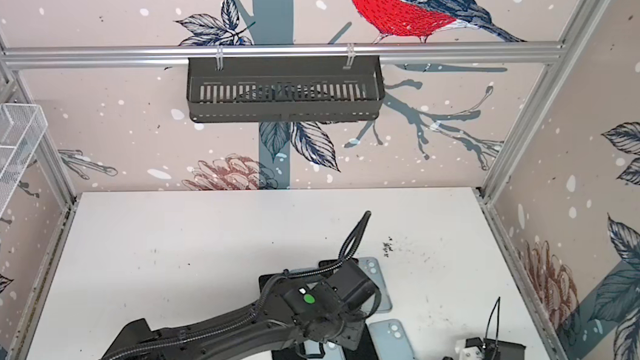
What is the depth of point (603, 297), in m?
0.86
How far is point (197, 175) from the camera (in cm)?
125.7
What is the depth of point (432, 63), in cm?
101.6
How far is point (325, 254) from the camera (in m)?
1.12
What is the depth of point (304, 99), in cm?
108.9
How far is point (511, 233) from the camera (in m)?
1.20
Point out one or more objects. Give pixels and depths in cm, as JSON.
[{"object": "black wire basket", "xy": [289, 92], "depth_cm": 109.1}]
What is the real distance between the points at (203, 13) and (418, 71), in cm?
51.0
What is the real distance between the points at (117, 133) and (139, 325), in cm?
77.4
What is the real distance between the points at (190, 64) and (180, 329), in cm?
64.5
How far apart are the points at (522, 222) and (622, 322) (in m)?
0.37
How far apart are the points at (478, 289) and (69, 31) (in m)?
1.10
